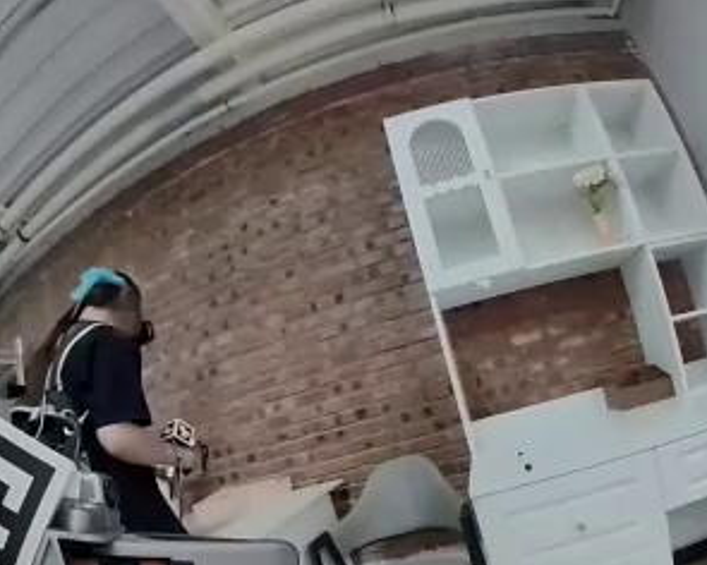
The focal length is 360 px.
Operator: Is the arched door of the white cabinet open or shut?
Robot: The arched cabinet door is shut.
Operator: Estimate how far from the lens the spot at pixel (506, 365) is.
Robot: 4 ft
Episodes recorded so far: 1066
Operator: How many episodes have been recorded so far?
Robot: 1066 episodes
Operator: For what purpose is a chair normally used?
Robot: A chair is normally used for sitting.
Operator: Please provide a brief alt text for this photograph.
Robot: A person in dark clothing stands by a brick wall in a room with white furniture.
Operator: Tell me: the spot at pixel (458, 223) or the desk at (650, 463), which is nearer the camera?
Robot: the desk at (650, 463)
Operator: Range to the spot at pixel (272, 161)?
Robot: 6 ft
